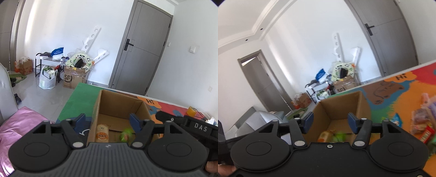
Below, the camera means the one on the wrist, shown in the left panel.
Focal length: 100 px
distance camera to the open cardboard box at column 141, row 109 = 12.8 in
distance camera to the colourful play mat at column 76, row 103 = 15.2 in
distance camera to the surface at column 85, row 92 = 18.6 in
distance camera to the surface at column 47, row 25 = 57.8 in
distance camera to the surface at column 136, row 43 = 67.0 in
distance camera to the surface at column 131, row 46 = 68.3 in
